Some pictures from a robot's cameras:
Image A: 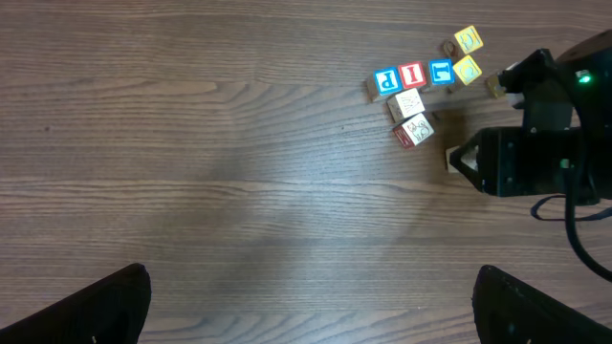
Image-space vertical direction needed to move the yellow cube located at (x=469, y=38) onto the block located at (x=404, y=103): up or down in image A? down
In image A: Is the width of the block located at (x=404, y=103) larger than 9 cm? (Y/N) N
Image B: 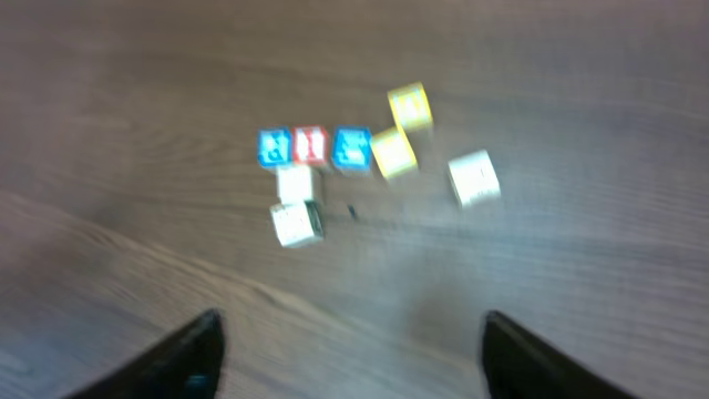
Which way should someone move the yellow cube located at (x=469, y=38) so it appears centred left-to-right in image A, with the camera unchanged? left
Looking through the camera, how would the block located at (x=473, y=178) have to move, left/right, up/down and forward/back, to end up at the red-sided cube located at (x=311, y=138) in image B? left: 12.7 cm, up: 3.7 cm, forward: 4.1 cm
